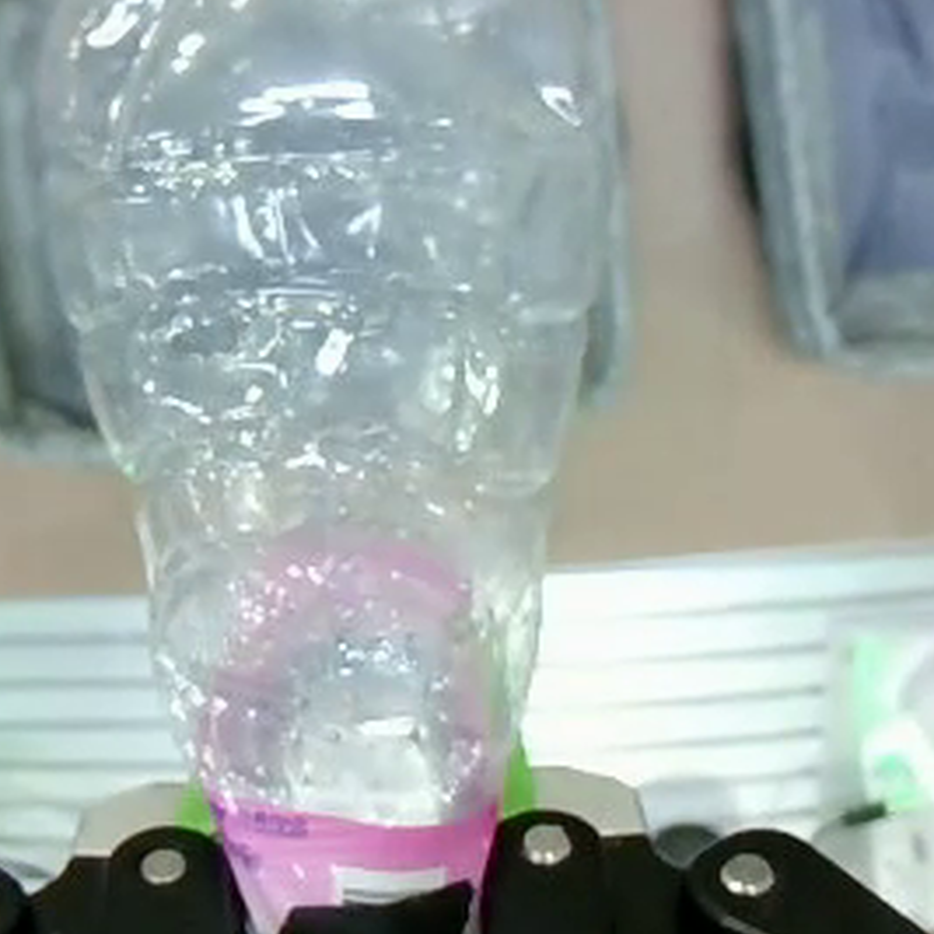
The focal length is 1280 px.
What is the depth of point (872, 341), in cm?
54.1
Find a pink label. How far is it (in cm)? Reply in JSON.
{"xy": [365, 858], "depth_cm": 10.6}
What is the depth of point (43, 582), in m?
0.640
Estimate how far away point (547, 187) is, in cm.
11.4
